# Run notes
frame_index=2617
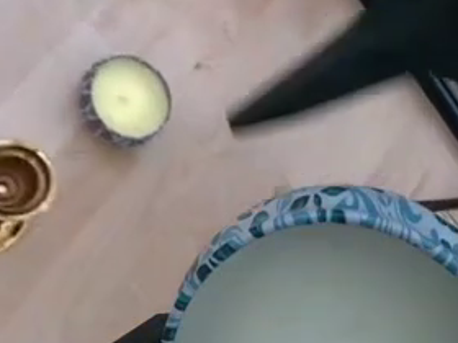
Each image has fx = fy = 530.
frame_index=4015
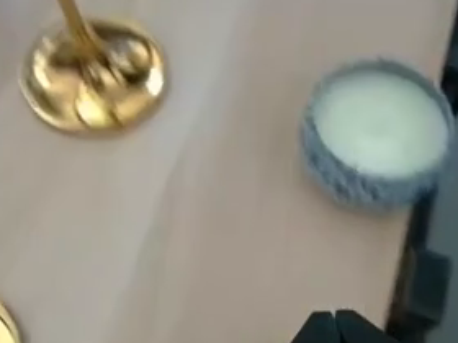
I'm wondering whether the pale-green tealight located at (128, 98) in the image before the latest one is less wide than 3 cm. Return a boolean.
false
